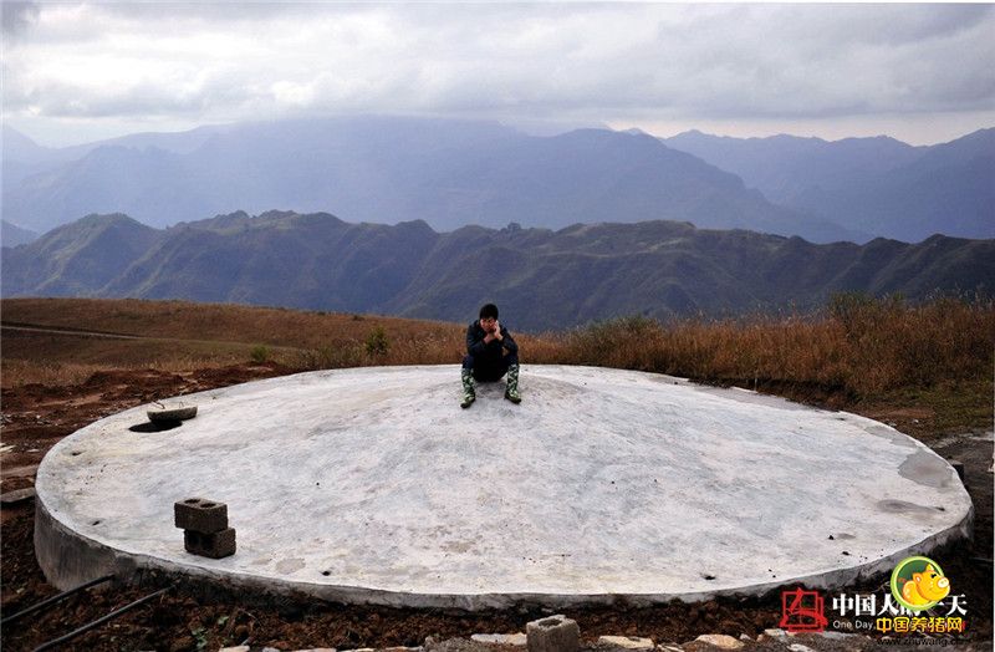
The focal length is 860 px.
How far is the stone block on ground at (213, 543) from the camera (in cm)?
565.2
